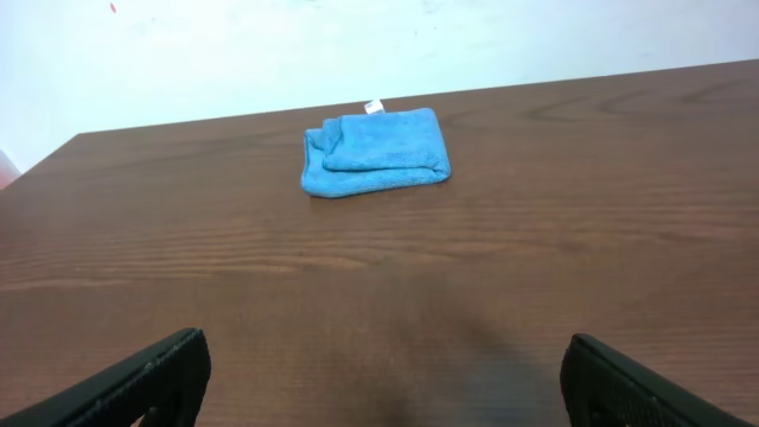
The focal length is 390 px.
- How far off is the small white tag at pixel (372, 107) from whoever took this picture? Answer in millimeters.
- 500 mm
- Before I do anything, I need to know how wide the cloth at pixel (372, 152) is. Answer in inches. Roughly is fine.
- 6 in
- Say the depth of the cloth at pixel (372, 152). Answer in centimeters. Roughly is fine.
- 42 cm
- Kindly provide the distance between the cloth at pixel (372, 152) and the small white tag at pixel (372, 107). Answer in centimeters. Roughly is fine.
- 11 cm
